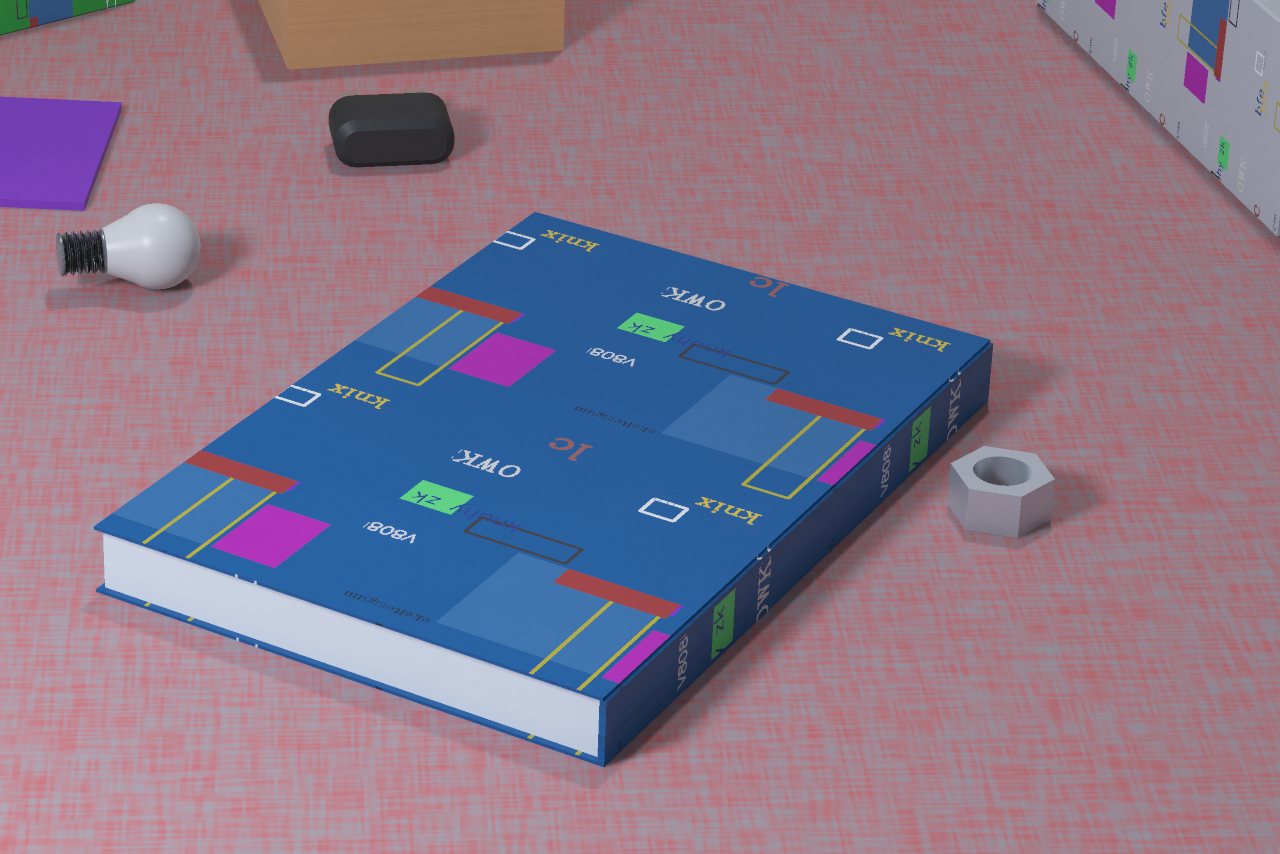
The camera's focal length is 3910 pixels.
Distance of the spot at (649,631) from the lens in mm? Number only. -> 1004
Of the nut at pixel (1000,491) and the charger at pixel (391,129), which one is farther from the camera? -> charger
If I'm looking through this camera, how far away is the book at pixel (550,482) in mm? Number only. -> 1070
Give me the range from the camera to the bulb at pixel (135,248). Answer in mm. Number only. -> 1191
So how far away from us is the spot at (737,409) in this picture in mm? Number only. -> 1110
